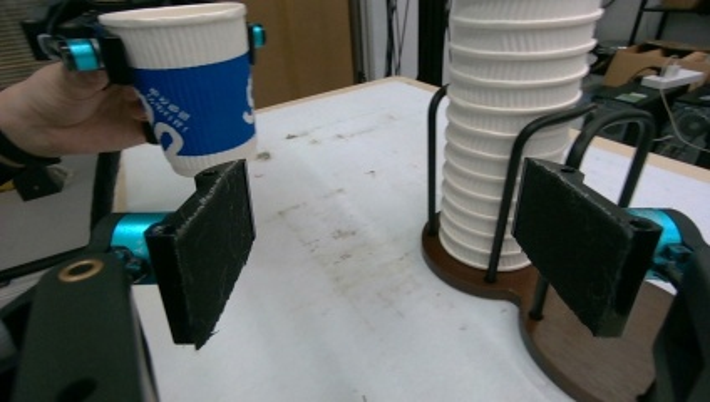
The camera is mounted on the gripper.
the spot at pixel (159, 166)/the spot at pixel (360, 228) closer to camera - The spot at pixel (360, 228).
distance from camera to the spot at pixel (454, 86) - 224 mm.
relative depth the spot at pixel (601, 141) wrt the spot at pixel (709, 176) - 84 mm.
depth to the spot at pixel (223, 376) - 223 mm.
